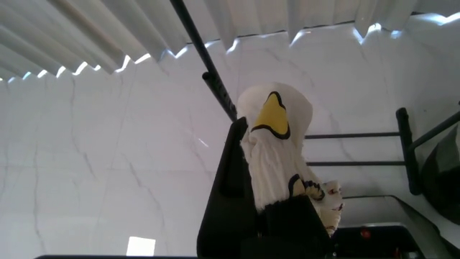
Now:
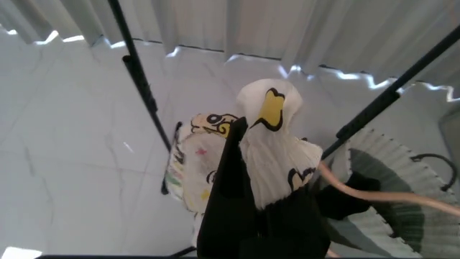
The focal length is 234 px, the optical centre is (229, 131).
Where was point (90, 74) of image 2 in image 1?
[164, 87]
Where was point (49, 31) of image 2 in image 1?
[123, 57]
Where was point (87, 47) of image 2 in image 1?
[155, 63]
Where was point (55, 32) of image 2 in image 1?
[127, 57]
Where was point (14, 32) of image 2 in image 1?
[99, 67]
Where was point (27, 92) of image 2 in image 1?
[119, 115]
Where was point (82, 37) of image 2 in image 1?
[149, 55]
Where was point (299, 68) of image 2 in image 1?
[379, 26]
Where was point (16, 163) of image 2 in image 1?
[126, 178]
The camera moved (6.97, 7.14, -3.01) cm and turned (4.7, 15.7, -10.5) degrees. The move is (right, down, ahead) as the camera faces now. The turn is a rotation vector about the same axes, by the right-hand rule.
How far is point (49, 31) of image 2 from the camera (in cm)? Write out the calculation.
In image 1: (123, 57)
Lens distortion: small
Without the rotation = (123, 57) rotated by (-4.7, -15.7, 10.5) degrees = (55, 40)
Shift in y = 40 − 31 = 9 px, too small to triangulate
Depth by eye ≈ 150.5 cm
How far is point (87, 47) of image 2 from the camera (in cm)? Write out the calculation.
In image 1: (155, 63)
Lens distortion: small
Without the rotation = (155, 63) rotated by (-4.7, -15.7, 10.5) degrees = (93, 56)
Shift in y = 56 − 47 = 9 px, too small to triangulate
Depth by eye ≈ 150.5 cm
